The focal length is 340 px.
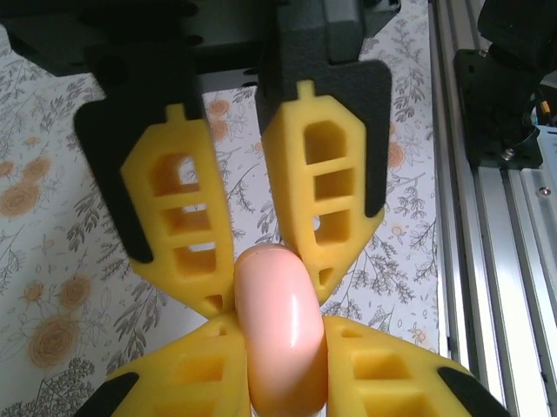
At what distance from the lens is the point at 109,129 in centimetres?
7.0

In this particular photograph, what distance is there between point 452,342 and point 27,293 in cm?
36.9

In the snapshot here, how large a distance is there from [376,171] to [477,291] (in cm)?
25.9

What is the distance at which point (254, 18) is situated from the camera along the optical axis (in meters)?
0.074

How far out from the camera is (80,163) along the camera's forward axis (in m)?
0.385

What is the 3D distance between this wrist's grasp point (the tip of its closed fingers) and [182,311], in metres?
0.219

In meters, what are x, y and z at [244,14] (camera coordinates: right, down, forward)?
(-0.008, -0.041, 0.071)

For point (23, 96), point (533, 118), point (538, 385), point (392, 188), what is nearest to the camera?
point (538, 385)

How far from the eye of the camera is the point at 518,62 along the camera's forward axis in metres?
0.337

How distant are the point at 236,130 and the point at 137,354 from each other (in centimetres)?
25.6

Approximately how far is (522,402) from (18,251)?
44.9 centimetres

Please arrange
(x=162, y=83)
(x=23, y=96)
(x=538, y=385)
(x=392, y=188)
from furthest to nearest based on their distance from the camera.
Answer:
1. (x=23, y=96)
2. (x=392, y=188)
3. (x=538, y=385)
4. (x=162, y=83)

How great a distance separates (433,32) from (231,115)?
1.102ft

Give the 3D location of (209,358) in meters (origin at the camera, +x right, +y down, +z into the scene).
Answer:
(-0.015, 0.031, 0.071)

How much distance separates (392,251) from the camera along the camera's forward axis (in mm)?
310

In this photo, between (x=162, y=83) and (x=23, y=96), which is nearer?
(x=162, y=83)

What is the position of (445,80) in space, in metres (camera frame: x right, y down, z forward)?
(0.215, -0.169, 0.441)

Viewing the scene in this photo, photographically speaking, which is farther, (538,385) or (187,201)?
(538,385)

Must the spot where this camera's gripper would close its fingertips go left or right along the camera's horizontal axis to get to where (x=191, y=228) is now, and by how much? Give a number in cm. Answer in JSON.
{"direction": "left", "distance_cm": 2.4}

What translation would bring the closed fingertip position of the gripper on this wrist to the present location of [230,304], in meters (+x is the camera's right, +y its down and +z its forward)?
(-0.016, -0.008, 0.000)

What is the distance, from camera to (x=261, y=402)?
7.7 centimetres

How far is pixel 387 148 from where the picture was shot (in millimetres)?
83

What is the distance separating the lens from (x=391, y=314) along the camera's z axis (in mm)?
279

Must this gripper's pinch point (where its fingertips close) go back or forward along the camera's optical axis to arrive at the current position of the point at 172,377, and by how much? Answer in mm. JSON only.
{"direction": "back", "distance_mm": 22}

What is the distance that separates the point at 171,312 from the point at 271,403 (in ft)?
0.771

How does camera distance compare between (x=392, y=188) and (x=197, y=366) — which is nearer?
(x=197, y=366)

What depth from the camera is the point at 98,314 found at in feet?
0.950
